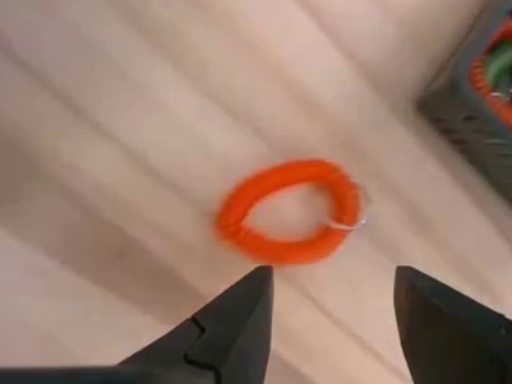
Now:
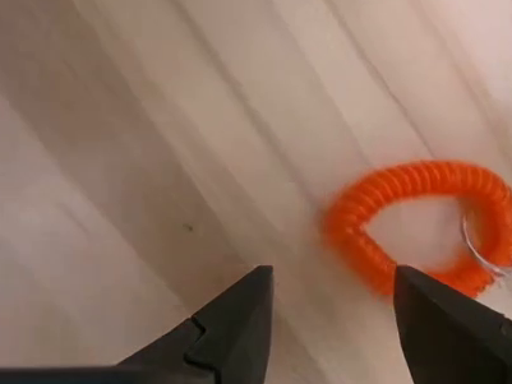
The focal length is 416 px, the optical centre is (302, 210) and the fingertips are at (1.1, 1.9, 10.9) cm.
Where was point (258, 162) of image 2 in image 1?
[155, 195]
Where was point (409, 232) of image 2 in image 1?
[278, 216]
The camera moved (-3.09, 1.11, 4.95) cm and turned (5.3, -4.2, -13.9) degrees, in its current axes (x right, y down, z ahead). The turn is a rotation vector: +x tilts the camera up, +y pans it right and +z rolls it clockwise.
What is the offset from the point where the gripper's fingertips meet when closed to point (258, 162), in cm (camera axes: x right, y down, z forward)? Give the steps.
In image 1: (155, 195)
Lens distortion: small
With the camera's turn undone = (155, 195) rotated by (-5.3, 4.2, 13.9) degrees = (192, 203)
Disparity in x = 192 − 258 = -66 px
Pixels from centre = 192 − 302 = -110 px
Depth = (focal length × move right − pixels from centre × move ahead) ÷ disparity = (416 × (-3.09) − (-110) × 4.95) ÷ (-66) = (-1285.44 − (-544.5)) ÷ (-66) = -740.94 ÷ (-66) = 11.2 cm
Right of the camera = (x − centre x) × depth ÷ focal length = (258 − 302) × 11.2 ÷ 416 = -1.2 cm
Down from the camera = (y − centre y) × depth ÷ focal length = (162 − 210) × 11.2 ÷ 416 = -1.3 cm
From the fingertips = (right, down, depth) − fingertips = (-1.2, -1.3, 11.2) − (1.1, 1.9, 10.9) = (-2.3, -3.2, 0.3) cm
Between the fingers? no
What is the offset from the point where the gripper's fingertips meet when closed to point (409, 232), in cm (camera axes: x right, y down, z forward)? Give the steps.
In image 1: (278, 216)
Lens distortion: small
With the camera's turn undone = (278, 216) rotated by (-5.3, 4.2, 13.9) degrees = (303, 252)
Disparity in x = 303 − 409 = -106 px
Pixels from centre = 303 − 302 = 1 px
Depth = (focal length × move right − pixels from centre × move ahead) ÷ disparity = (416 × (-3.09) − 1 × 4.95) ÷ (-106) = (-1285.44 − 4.95) ÷ (-106) = -1290.39 ÷ (-106) = 12.2 cm
Right of the camera = (x − centre x) × depth ÷ focal length = (409 − 302) × 12.2 ÷ 416 = 3.1 cm
Down from the camera = (y − centre y) × depth ÷ focal length = (232 − 210) × 12.2 ÷ 416 = 0.6 cm
From the fingertips = (right, down, depth) − fingertips = (3.1, 0.6, 12.2) − (1.1, 1.9, 10.9) = (2.0, -1.3, 1.3) cm
Between the fingers? no
